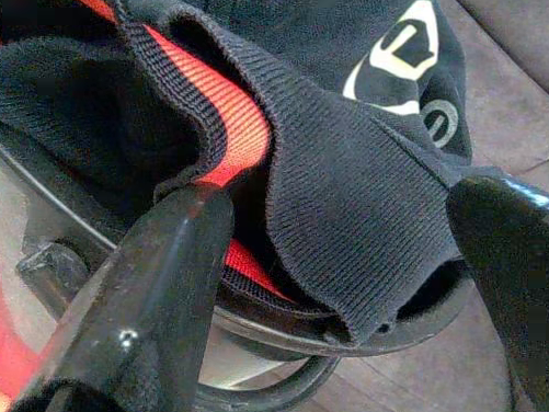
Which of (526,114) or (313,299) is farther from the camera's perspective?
(526,114)

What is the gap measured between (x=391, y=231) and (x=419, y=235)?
0.010 metres

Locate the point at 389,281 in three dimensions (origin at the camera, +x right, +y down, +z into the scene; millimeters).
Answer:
(34, 22, 132)

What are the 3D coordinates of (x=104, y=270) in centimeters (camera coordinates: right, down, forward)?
(-2.6, 1.0, 6.7)

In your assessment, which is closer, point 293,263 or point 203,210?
point 203,210

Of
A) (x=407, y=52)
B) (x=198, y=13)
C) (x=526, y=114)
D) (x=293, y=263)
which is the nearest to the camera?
(x=198, y=13)

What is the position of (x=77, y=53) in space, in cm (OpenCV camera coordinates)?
(-4.8, -3.7, 10.9)

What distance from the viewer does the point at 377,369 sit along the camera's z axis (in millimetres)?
670

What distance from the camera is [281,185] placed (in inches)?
4.56

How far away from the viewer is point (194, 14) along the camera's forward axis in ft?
0.316

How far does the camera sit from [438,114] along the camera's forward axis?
222 mm

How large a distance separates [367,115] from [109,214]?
0.081 meters

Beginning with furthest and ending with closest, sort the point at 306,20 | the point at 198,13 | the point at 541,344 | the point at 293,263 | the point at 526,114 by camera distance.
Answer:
the point at 526,114 > the point at 306,20 > the point at 293,263 > the point at 198,13 > the point at 541,344

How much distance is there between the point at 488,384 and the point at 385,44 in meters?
0.728

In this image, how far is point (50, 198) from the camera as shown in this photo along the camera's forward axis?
0.370 feet

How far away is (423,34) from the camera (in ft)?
0.600

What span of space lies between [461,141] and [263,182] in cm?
15.2

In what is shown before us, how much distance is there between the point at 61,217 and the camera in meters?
0.115

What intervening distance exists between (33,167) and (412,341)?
13.2 centimetres

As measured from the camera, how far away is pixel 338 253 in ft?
0.420

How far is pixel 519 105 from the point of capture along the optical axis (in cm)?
90.4

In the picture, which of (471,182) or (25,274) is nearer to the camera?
(471,182)

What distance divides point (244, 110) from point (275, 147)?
0.014 metres
